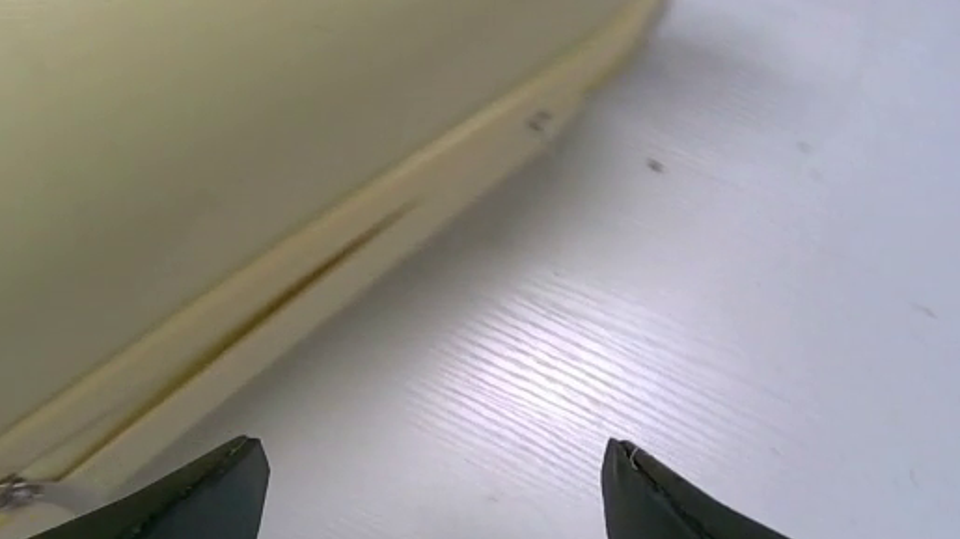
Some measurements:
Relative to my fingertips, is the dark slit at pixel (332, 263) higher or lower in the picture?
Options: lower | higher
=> higher
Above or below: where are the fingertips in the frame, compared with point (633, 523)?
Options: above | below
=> above
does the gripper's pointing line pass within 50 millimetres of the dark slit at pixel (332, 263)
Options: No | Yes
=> No
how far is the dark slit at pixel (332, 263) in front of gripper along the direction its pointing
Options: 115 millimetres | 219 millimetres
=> 115 millimetres
